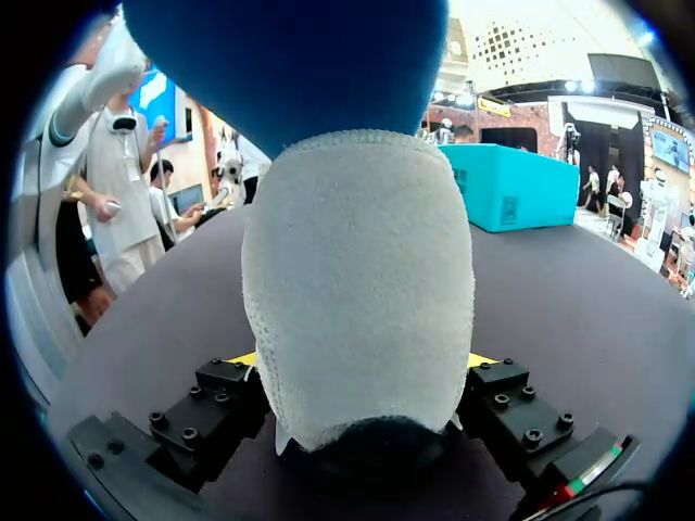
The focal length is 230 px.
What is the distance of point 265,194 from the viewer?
0.181 ft

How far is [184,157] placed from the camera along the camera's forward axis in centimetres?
262.2

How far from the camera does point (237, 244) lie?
36.6 centimetres

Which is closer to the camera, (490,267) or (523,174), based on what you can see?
(490,267)

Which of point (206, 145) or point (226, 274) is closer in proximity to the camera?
point (226, 274)

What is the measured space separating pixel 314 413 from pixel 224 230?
1.787 ft

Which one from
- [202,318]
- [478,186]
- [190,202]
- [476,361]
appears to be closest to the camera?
[476,361]

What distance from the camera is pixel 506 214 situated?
1.022 feet

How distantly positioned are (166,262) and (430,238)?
0.493 m

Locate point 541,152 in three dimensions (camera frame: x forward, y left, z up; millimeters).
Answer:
(3794, -4361, 2803)

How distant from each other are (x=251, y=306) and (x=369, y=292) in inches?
1.31

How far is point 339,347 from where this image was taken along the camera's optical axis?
50 mm

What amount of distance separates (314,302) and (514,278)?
0.234m

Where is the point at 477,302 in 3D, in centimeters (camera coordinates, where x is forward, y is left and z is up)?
(18.1, -10.0, -3.1)

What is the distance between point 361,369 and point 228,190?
434.5 centimetres

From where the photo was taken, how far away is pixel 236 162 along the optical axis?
310.0 cm

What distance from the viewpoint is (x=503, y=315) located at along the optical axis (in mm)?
161

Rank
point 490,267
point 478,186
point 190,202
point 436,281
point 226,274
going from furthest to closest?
1. point 190,202
2. point 478,186
3. point 226,274
4. point 490,267
5. point 436,281

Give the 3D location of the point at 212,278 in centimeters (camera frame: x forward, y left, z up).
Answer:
(25.8, 20.1, -1.5)

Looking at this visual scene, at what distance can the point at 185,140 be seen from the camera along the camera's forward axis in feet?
8.377

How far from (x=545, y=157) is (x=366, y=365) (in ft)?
1.477

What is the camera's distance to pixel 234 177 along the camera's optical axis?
3.164 meters

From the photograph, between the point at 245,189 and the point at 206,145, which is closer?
the point at 245,189
